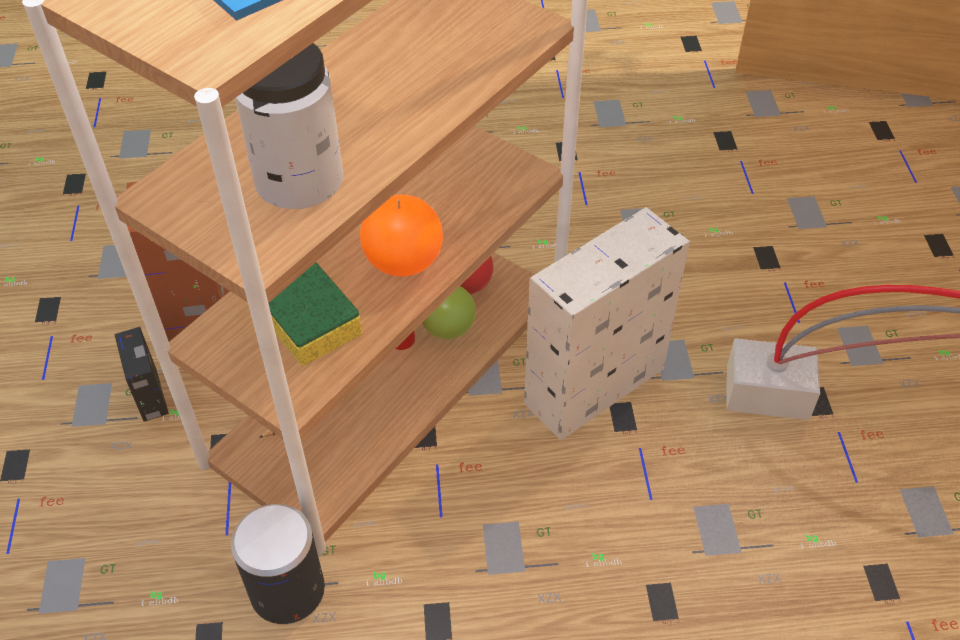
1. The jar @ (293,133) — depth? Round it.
roughly 81 centimetres
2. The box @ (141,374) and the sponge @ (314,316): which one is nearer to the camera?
the sponge
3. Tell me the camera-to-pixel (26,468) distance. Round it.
roughly 118 centimetres
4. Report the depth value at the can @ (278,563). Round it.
roughly 98 centimetres
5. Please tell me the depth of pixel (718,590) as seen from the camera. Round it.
roughly 108 centimetres
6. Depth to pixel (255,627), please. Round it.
roughly 106 centimetres
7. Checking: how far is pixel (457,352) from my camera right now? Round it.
roughly 126 centimetres
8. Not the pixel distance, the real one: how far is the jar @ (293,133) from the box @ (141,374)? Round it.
roughly 46 centimetres
